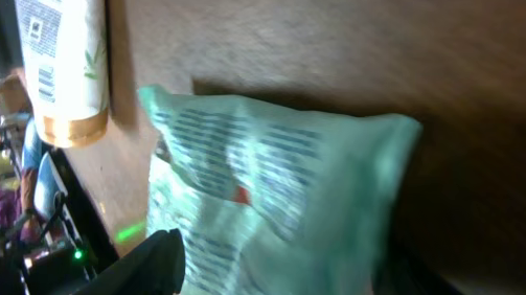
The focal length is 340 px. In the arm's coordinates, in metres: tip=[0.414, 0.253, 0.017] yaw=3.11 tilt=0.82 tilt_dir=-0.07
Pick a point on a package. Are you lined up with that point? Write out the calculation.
Package: pixel (276, 176)
Going straight down, the gripper lands at: (269, 251)
Error right in the picture ≈ 0.003 m
Error up in the picture ≈ 0.026 m
Picture right, in the arm's axes = (cos(yaw), sin(yaw)) = (cos(3.11), sin(3.11)) = (-1.000, 0.032)
Picture up, in the arm's axes = (-sin(yaw), cos(yaw)) = (-0.032, -1.000)
Move = error right × picture right + error up × picture up = 0.003 × (-1.000, 0.032) + 0.026 × (-0.032, -1.000) = (-0.004, -0.026) m
New position = tip + move = (0.414, 0.253) + (-0.004, -0.026) = (0.410, 0.227) m
Length of the move = √((-0.004)² + (-0.026)²) = 0.026 m
Lined up (within 0.02 m)? 0.026 ≥ 0.02, so no
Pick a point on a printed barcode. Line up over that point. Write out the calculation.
Printed barcode: pixel (46, 70)
Going straight down, the gripper lands at: (269, 251)
Error right in the picture ≈ -0.194 m
Error up in the picture ≈ 0.019 m
Picture right, in the arm's axes = (cos(yaw), sin(yaw)) = (cos(3.11), sin(3.11)) = (-1.000, 0.032)
Picture up, in the arm's axes = (-sin(yaw), cos(yaw)) = (-0.032, -1.000)
Move = error right × picture right + error up × picture up = -0.194 × (-1.000, 0.032) + 0.019 × (-0.032, -1.000) = (0.193, -0.025) m
New position = tip + move = (0.414, 0.253) + (0.193, -0.025) = (0.607, 0.228) m
Length of the move = √(0.193² + (-0.025)²) = 0.195 m
Lined up before moving (within 0.02 m)? 0.195 ≥ 0.02, so no
